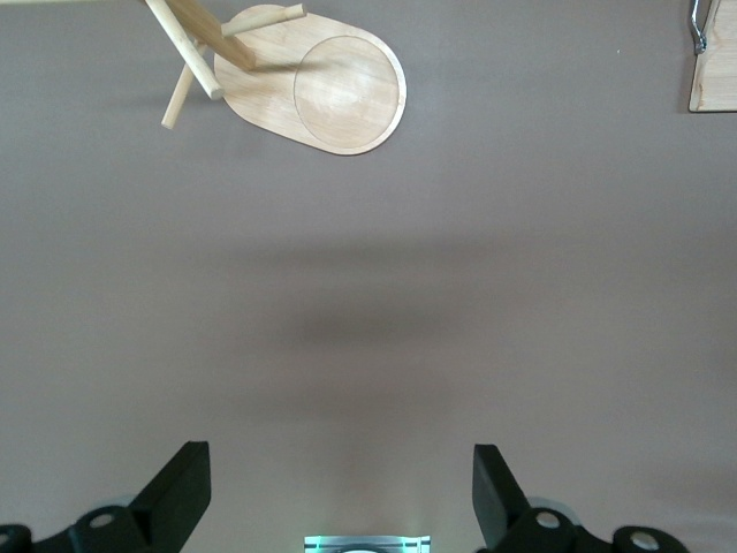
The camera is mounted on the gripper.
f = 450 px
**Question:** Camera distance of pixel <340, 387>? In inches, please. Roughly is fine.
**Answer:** Pixel <340, 387> sits about 24 inches away.

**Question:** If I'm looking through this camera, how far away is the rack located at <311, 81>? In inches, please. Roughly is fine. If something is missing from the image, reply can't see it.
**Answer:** 20 inches, roughly.

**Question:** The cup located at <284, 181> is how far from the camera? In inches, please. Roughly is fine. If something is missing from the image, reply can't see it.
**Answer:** can't see it

